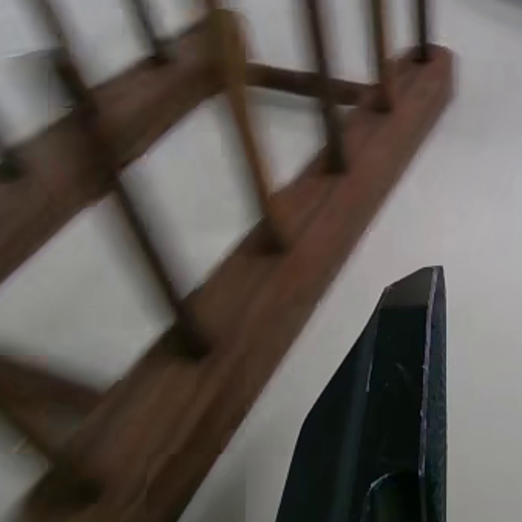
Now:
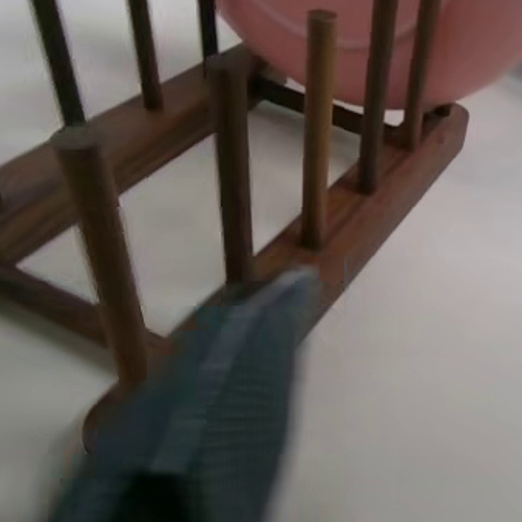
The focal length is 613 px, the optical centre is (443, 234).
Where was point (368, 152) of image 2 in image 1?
[333, 126]
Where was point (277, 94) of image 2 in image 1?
[240, 72]
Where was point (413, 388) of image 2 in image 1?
hidden
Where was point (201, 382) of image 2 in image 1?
on the gripper
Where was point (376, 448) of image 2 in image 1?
hidden
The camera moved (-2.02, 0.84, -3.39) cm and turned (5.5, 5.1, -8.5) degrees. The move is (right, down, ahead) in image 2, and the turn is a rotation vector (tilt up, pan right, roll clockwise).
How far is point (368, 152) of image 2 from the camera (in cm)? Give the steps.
Match in image 1: (333, 126)
Lens distortion: small
Without the rotation = (333, 126) rotated by (-5.5, -5.1, 8.5) degrees = (291, 165)
Parallax in x = 291 − 368 = -77 px
Pixels from centre = 291 − 443 = -152 px
Depth = (focal length × move right − pixels from centre × move ahead) / parallax = (613 × (-2.02) − (-152) × (-3.39)) / (-77) = (-1238.26 − 515.28) / (-77) = -1753.54 / (-77) = 22.8 cm
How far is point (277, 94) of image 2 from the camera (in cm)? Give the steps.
Match in image 1: (240, 72)
Lens distortion: small
Without the rotation = (240, 72) rotated by (-5.5, -5.1, 8.5) degrees = (206, 97)
Parallax in x = 206 − 277 = -71 px
Pixels from centre = 206 − 443 = -237 px
Depth = (focal length × move right − pixels from centre × move ahead) / parallax = (613 × (-2.02) − (-237) × (-3.39)) / (-71) = (-1238.26 − 803.43) / (-71) = -2041.69 / (-71) = 28.8 cm
